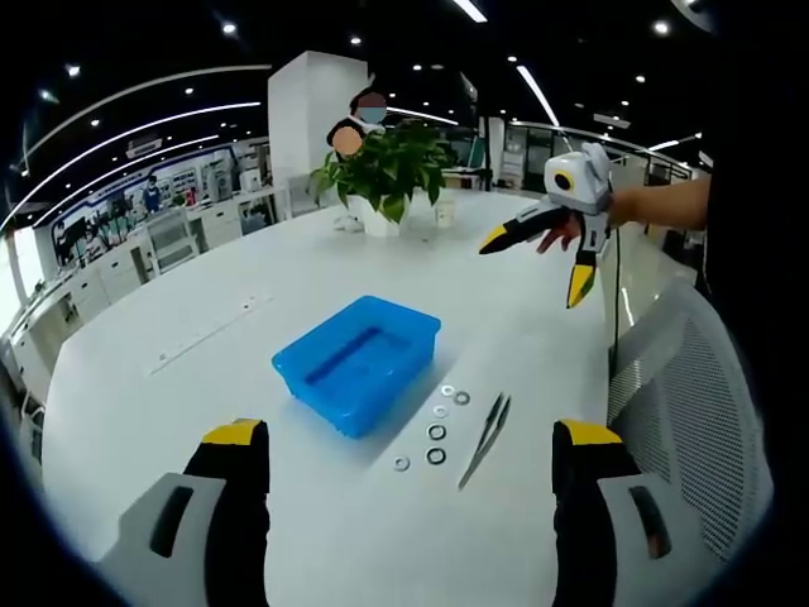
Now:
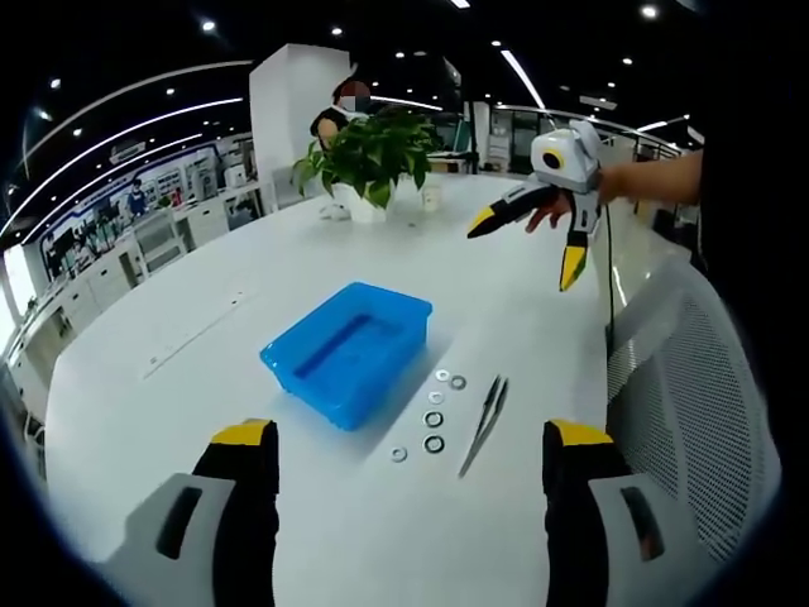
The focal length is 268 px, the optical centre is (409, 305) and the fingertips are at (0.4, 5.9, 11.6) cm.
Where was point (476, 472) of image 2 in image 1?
[476, 484]
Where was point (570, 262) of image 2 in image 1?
[578, 280]
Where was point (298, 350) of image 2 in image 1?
[309, 358]
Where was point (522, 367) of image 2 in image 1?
[526, 385]
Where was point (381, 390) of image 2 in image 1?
[387, 401]
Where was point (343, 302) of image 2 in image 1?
[354, 315]
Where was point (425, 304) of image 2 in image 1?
[434, 320]
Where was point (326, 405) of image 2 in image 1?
[334, 413]
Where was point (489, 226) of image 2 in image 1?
[501, 244]
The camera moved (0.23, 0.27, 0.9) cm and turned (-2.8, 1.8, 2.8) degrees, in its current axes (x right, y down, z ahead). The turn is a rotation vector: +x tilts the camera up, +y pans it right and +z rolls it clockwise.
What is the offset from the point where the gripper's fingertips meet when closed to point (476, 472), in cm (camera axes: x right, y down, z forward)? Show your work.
In image 1: (476, 484)
Lens distortion: too large to triangulate
Depth ~ 19.0 cm
Right of the camera ~ 5.6 cm
Down from the camera ~ 14.2 cm
Offset = (right, down, depth) - fingertips = (5.6, 14.2, 19.0) - (0.4, 5.9, 11.6) = (5.2, 8.3, 7.4) cm
Would the fingertips close on that exact spot? no
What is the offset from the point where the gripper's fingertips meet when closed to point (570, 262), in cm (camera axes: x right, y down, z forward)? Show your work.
In image 1: (578, 280)
Lens distortion: too large to triangulate
Depth ~ 26.0 cm
Right of the camera ~ 18.1 cm
Down from the camera ~ -4.8 cm
Offset = (right, down, depth) - fingertips = (18.1, -4.8, 26.0) - (0.4, 5.9, 11.6) = (17.7, -10.7, 14.4) cm
Would the fingertips close on that exact spot? no
